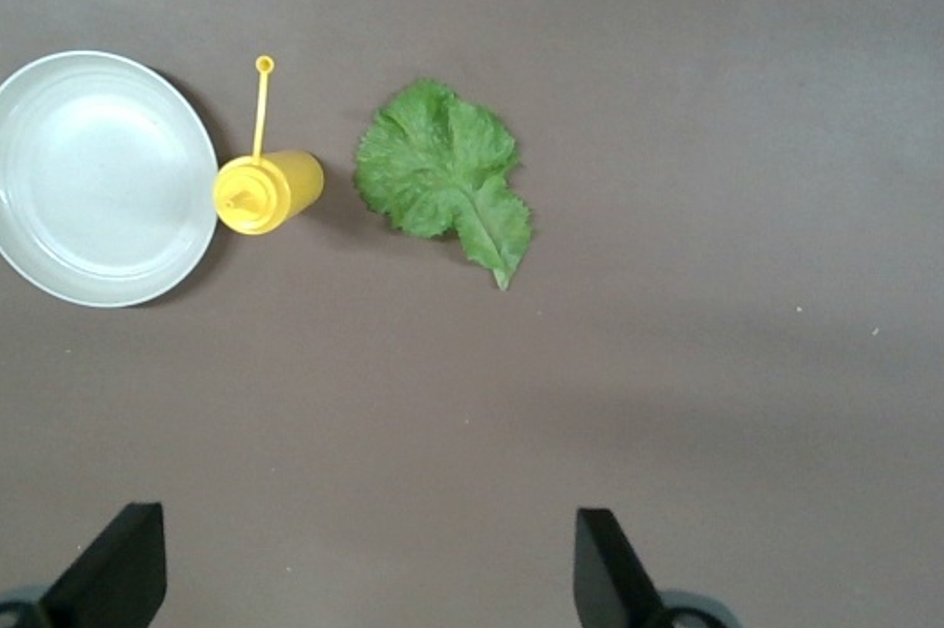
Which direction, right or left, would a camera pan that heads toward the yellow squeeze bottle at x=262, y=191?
left
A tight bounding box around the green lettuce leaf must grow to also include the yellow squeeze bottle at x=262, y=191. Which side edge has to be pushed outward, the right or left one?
left
